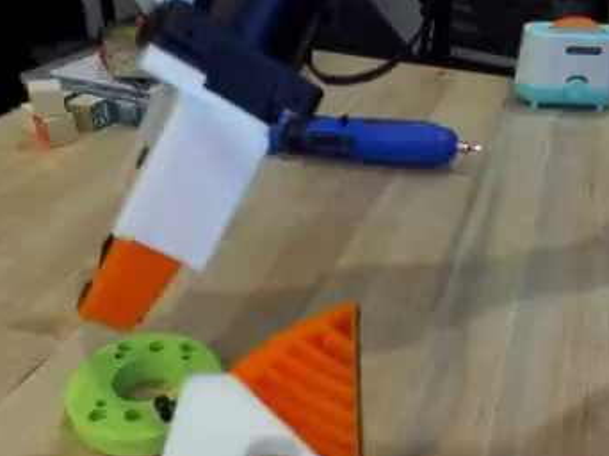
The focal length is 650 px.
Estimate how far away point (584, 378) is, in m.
0.422
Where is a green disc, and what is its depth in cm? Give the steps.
Pixel: (139, 367)
Opposite edges: (91, 446), (175, 335)
Size in the image = sqrt((175 - 91)**2 + (446 - 335)**2) = 139 px
Real size ~ 8.5 cm
Depth = focal length * real size / size in the image = 650 * 8.5 / 139 = 39.7 cm
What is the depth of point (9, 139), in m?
0.681
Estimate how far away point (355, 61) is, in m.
0.954
